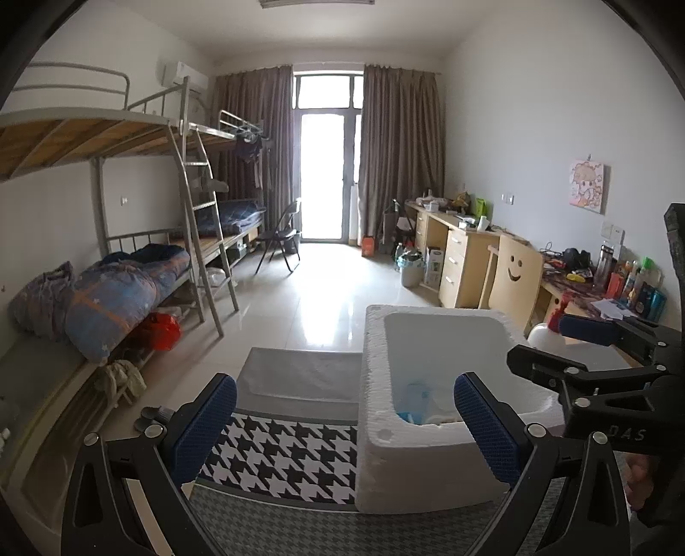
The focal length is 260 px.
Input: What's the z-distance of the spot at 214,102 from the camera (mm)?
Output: It's 2715mm away.
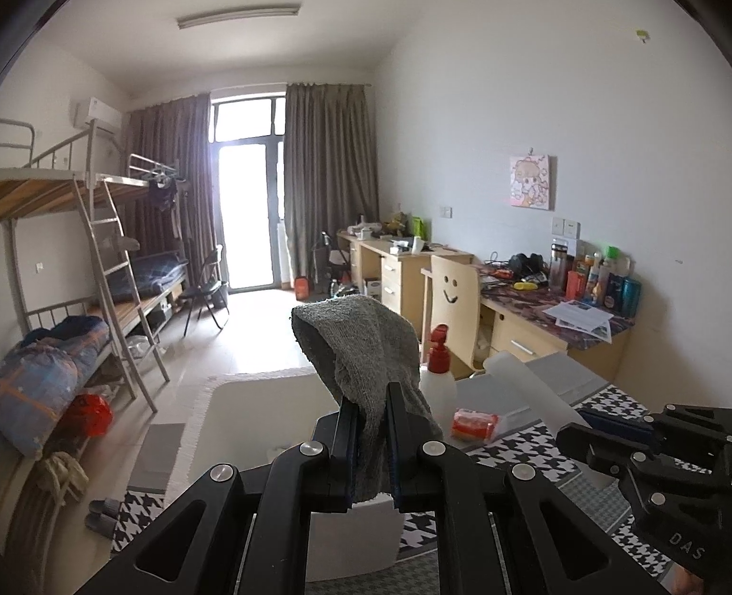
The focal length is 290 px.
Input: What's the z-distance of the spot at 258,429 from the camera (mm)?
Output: It's 290mm away.
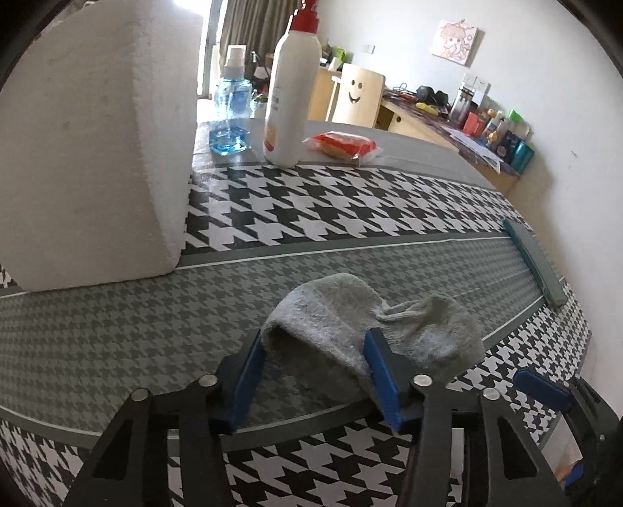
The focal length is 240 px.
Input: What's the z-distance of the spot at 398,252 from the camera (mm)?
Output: It's 194mm away.
